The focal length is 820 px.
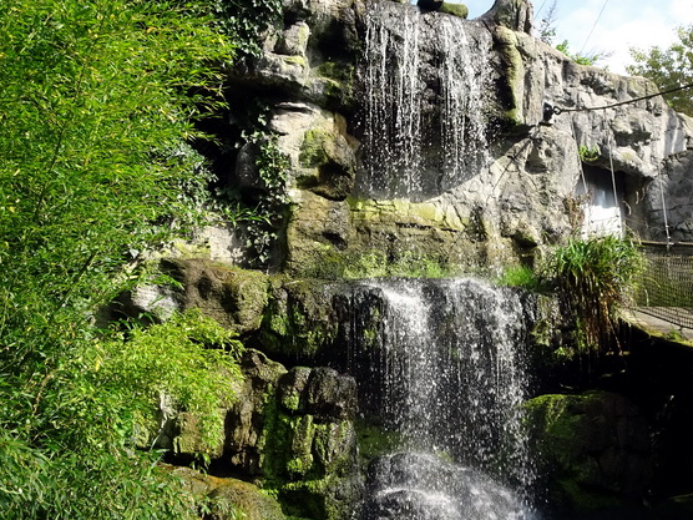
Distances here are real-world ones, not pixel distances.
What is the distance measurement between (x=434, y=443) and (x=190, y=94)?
351cm

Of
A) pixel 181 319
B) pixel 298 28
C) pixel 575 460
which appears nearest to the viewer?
pixel 181 319

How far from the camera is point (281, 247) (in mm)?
6988

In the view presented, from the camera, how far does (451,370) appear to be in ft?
19.9

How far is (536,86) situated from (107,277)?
5909 mm

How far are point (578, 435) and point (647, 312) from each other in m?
1.53

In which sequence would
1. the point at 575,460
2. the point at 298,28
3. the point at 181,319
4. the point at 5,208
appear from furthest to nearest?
1. the point at 298,28
2. the point at 575,460
3. the point at 181,319
4. the point at 5,208

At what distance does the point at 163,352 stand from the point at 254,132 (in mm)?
3620

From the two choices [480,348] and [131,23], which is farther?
[480,348]

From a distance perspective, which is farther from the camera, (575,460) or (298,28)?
(298,28)

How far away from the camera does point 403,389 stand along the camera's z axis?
5918 mm

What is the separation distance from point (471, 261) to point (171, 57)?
181 inches

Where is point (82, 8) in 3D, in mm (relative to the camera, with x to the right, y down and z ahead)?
(-969, -931, 3124)

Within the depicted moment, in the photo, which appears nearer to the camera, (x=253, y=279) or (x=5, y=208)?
(x=5, y=208)

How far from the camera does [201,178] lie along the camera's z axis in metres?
6.55

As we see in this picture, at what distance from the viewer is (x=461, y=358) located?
20.1 ft

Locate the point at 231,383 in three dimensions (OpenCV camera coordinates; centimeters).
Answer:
(-62, 67, 456)

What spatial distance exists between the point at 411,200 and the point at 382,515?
11.5 ft

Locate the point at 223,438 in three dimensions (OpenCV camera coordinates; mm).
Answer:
(-759, 1115, 5234)

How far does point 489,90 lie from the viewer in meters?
8.12

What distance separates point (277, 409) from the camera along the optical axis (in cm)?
539

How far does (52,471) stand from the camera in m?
2.92

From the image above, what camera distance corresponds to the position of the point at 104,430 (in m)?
3.17
